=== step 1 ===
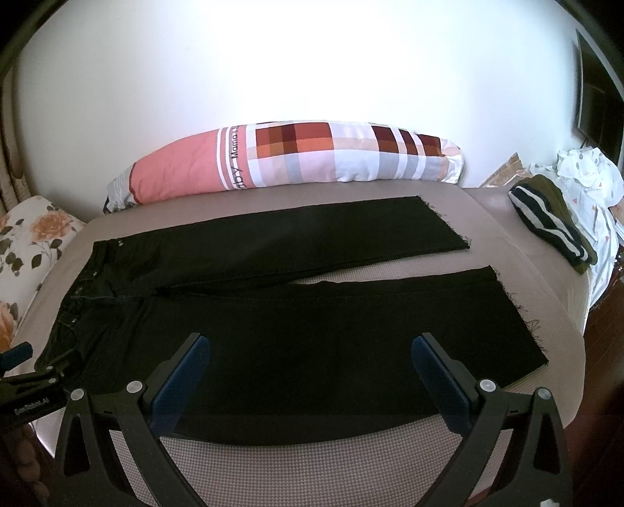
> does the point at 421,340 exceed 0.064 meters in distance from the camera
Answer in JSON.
{"result": true}
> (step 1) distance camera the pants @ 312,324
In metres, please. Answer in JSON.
{"result_m": 0.272}
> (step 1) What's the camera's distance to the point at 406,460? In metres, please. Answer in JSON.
{"result_m": 0.147}
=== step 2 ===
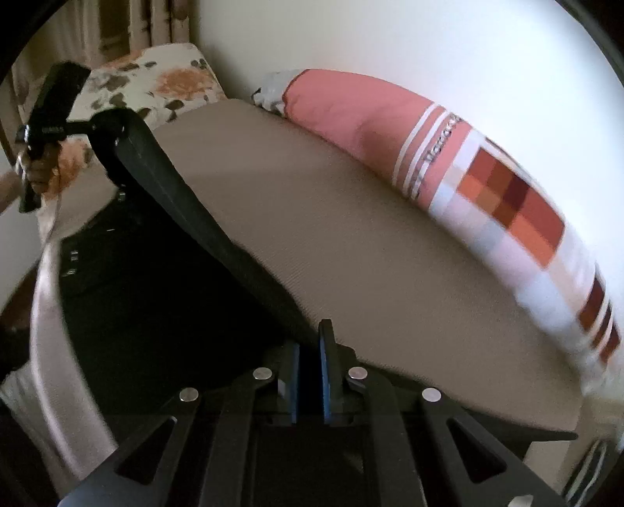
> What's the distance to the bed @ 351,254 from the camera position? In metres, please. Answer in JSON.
{"result_m": 0.297}
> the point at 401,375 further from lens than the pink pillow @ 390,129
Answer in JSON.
{"result": false}
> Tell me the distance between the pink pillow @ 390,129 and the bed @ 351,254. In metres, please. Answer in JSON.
{"result_m": 0.205}
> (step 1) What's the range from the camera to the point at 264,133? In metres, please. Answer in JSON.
{"result_m": 0.478}
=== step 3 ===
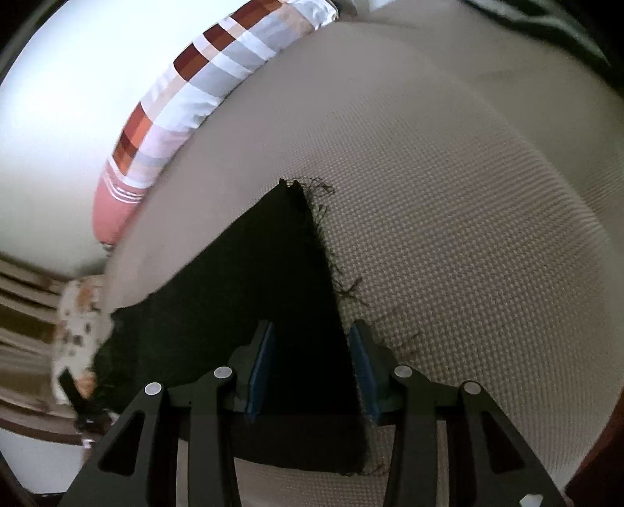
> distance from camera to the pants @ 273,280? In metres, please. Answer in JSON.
{"result_m": 0.150}
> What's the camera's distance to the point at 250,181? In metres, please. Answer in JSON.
{"result_m": 0.204}
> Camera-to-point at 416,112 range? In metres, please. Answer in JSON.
{"result_m": 0.122}
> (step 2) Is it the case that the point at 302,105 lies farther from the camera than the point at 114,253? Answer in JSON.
{"result": true}
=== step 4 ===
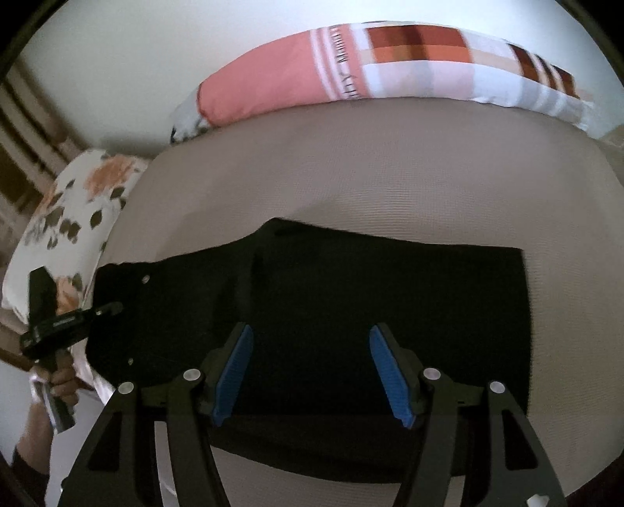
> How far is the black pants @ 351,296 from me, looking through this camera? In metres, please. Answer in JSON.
{"result_m": 0.197}
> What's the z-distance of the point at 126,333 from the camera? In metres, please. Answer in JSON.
{"result_m": 0.235}
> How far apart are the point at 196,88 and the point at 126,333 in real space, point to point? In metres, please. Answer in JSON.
{"result_m": 0.544}
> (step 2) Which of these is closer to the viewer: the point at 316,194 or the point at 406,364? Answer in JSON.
{"result": "point at 406,364"}
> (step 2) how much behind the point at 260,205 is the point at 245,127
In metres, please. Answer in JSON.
{"result_m": 0.120}
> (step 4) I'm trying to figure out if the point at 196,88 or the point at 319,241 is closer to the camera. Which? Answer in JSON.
{"result": "point at 319,241"}
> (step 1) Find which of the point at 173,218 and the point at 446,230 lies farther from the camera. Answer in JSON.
{"result": "point at 173,218"}
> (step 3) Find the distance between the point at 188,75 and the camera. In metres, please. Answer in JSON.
{"result_m": 0.286}
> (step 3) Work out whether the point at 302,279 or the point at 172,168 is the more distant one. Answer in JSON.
{"result": "point at 172,168"}
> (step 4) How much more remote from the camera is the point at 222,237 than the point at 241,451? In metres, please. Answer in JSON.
{"result_m": 0.150}
